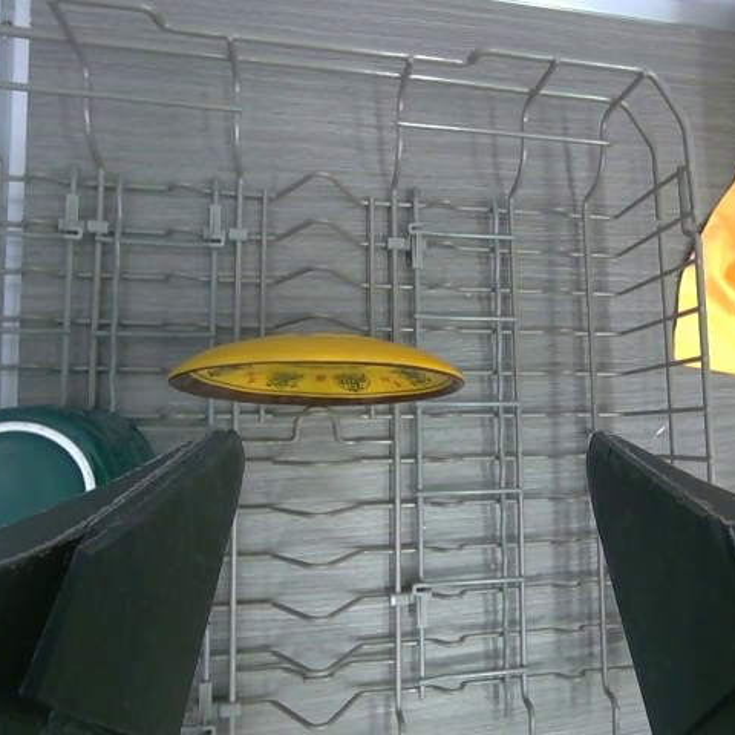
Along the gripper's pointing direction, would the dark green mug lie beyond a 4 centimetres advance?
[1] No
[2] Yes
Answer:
2
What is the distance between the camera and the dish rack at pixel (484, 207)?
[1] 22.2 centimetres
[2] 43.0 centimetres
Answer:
2
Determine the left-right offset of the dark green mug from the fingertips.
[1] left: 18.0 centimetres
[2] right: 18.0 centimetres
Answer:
1
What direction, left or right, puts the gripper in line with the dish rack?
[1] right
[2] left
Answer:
1
